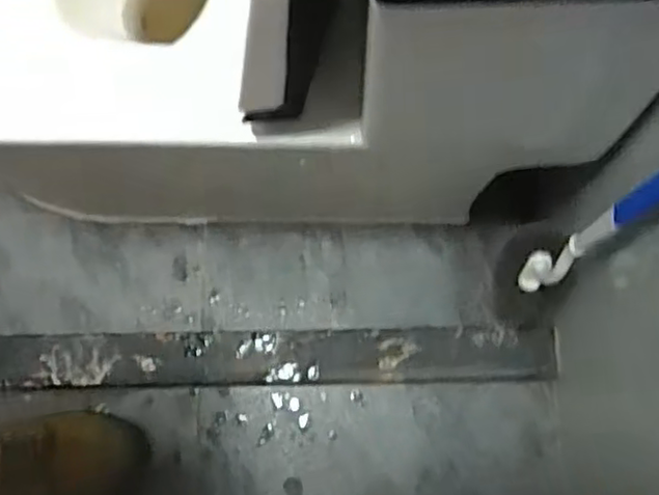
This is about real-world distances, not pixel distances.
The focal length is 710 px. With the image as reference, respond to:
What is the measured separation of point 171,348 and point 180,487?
0.160 m

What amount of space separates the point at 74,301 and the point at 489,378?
49.0 centimetres

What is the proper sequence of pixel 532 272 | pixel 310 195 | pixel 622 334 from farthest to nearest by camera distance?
pixel 310 195, pixel 622 334, pixel 532 272

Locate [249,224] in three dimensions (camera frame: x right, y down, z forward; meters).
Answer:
(-0.097, -0.028, 0.863)

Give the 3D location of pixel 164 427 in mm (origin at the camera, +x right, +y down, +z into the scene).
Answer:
(-188, 205, 811)

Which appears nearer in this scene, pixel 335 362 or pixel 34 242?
pixel 335 362

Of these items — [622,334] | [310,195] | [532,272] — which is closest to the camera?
[532,272]

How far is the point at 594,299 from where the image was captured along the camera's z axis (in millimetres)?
763

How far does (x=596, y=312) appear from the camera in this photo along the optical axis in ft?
2.512

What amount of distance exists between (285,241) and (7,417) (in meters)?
0.367

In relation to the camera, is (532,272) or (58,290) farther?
(58,290)

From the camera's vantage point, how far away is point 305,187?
32.76 inches

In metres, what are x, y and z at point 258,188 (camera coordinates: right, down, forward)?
(-0.083, -0.070, 0.838)

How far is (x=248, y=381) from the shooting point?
797 mm

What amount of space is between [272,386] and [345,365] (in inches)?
3.48

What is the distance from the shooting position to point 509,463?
78.2 cm

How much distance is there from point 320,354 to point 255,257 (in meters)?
0.147

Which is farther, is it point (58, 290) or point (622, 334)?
point (58, 290)

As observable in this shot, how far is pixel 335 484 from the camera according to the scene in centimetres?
79.1

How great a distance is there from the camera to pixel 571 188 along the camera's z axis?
710 millimetres

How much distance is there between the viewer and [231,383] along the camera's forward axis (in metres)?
0.801

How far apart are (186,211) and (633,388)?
0.551 metres

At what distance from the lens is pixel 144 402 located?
80.9 centimetres
